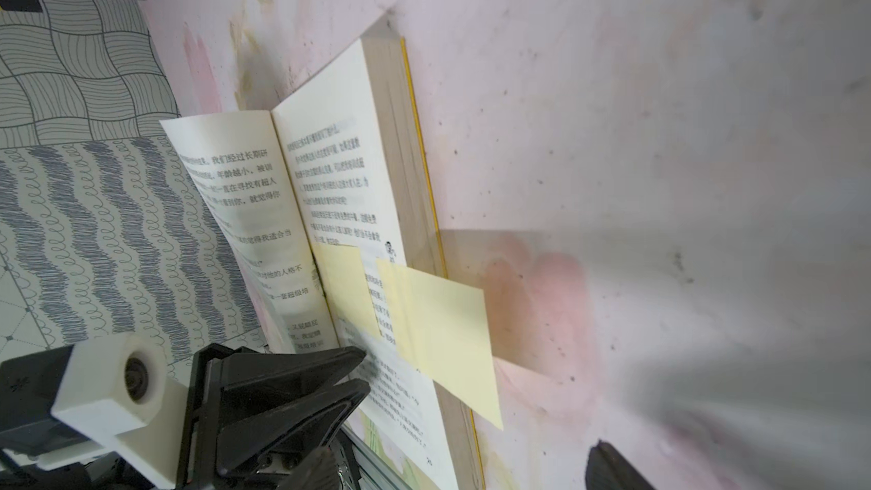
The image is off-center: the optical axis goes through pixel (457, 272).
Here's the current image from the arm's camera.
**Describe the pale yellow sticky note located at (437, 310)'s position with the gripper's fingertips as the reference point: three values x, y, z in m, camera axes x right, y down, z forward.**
(-0.009, -0.035, 0.040)

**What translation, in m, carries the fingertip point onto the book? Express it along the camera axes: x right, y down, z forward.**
(-0.085, -0.100, 0.102)

